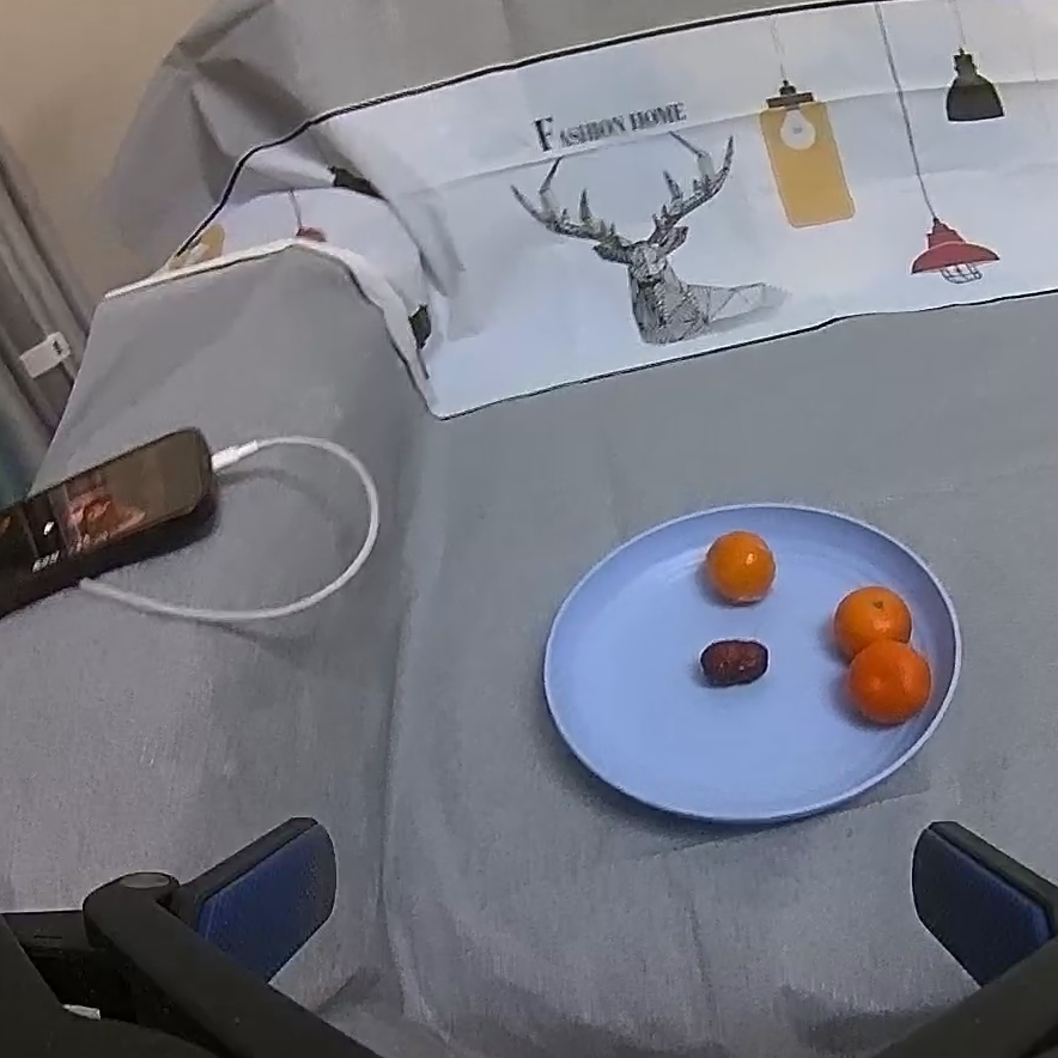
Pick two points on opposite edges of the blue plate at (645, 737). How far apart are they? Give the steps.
True span ~ 20.1 cm
Edges: (543, 665), (960, 665)
Span in the image = 960 - 543 = 417 px
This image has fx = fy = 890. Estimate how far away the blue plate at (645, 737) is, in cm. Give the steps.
Distance from the camera = focal length * true span / span in the image = 890 * 20.1 / 417 = 42.9 cm
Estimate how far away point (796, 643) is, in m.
0.44
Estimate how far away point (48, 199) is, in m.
0.84
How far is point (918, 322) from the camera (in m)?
0.64
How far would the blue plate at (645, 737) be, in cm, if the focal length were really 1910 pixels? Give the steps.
Distance from the camera = focal length * true span / span in the image = 1910 * 20.1 / 417 = 92.1 cm
